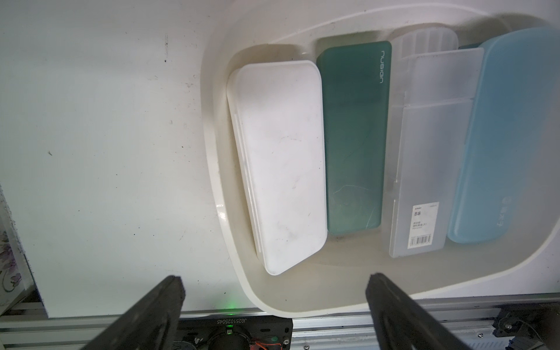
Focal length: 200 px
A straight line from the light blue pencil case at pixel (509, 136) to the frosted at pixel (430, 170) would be 0.087 metres long.
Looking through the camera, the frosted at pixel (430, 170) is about 0.215 metres away.
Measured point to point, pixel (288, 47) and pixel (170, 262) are 0.289 metres apart.
